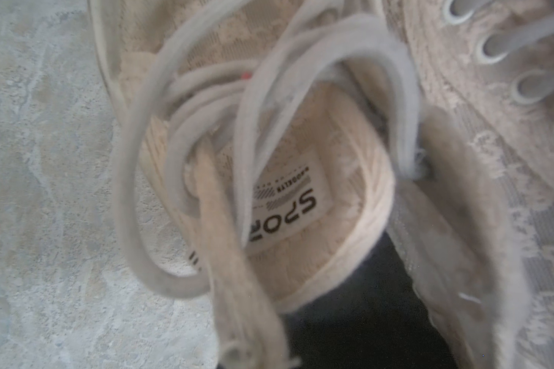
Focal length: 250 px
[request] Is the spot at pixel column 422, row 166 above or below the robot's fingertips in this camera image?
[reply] Above.
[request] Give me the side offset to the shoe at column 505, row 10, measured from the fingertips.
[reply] Right: 9.0cm.
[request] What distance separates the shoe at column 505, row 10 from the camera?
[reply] 9.1cm.
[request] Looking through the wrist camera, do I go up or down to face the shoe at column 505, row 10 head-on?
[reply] Up.
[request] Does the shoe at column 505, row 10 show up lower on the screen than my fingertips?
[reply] No.
